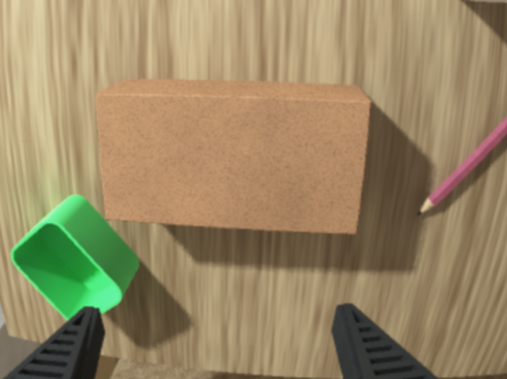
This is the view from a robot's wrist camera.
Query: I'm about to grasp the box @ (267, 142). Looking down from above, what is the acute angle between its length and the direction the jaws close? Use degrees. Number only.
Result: 1
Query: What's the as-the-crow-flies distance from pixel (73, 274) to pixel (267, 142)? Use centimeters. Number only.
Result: 20.5
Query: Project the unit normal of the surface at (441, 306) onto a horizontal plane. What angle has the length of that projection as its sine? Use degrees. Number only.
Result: 0
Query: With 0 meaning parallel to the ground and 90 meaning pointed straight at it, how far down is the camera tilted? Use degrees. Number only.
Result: 67
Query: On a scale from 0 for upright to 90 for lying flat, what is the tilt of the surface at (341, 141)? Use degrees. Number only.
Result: 90
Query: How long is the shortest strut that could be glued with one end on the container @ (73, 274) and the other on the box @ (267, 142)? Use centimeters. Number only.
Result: 3.4
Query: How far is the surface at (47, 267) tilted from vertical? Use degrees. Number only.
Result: 0
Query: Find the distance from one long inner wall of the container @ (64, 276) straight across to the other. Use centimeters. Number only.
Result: 5.5
